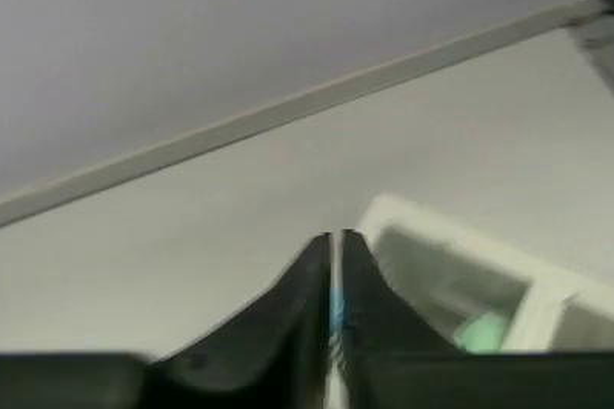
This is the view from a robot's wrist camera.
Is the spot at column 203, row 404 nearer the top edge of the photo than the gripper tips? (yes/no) No.
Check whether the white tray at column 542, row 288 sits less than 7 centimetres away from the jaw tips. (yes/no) No.
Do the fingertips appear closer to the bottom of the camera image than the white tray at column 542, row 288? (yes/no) No.
